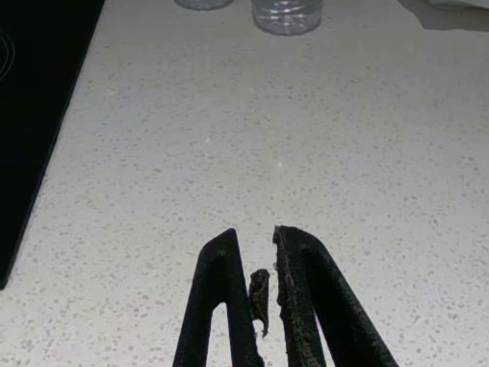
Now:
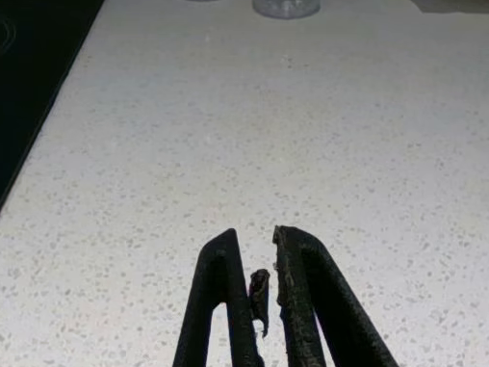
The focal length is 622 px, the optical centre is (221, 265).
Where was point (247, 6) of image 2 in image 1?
[248, 18]
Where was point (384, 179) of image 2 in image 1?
[379, 239]
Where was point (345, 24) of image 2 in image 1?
[345, 43]
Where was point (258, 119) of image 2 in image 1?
[258, 164]
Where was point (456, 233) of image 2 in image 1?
[446, 304]
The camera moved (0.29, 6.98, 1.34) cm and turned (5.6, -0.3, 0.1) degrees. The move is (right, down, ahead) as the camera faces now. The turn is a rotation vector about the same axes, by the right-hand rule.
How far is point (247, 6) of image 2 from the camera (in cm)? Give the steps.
Same point in image 1: (248, 18)
Lens distortion: small
With the camera's turn undone = (248, 18) rotated by (-5.6, 0.3, -0.1) degrees = (250, 86)
Parallax in y = 86 − 6 = 80 px
Pixels from centre = 86 − 265 = -179 px
Depth = (focal length × move down − pixels from centre × move ahead) ÷ parallax = (622 × 6.98 − (-179) × 1.34) ÷ 80 = (4341.56 − (-239.86)) ÷ 80 = 4581.42 ÷ 80 = 57.3 cm
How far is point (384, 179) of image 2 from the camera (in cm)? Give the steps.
Same point in image 1: (379, 239)
Lens distortion: small
With the camera's turn undone = (379, 239) rotated by (-5.6, 0.3, -0.1) degrees = (383, 300)
Parallax in y = 300 − 179 = 121 px
Pixels from centre = 300 − 265 = 35 px
Depth = (focal length × move down − pixels from centre × move ahead) ÷ parallax = (622 × 6.98 − 35 × 1.34) ÷ 121 = (4341.56 − 46.9) ÷ 121 = 4294.66 ÷ 121 = 35.5 cm
